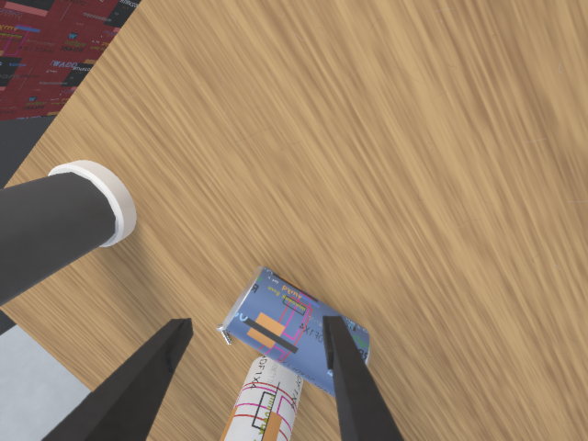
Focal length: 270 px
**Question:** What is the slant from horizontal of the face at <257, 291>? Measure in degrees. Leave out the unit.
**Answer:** 63

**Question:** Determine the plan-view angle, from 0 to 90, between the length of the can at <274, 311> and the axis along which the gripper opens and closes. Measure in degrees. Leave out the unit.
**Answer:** 30

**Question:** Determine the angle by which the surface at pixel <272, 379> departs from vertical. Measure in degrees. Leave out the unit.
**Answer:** 0

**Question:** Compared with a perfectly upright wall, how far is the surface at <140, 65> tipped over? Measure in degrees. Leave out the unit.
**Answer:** 90

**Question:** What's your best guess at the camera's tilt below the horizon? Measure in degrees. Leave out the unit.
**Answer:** 61

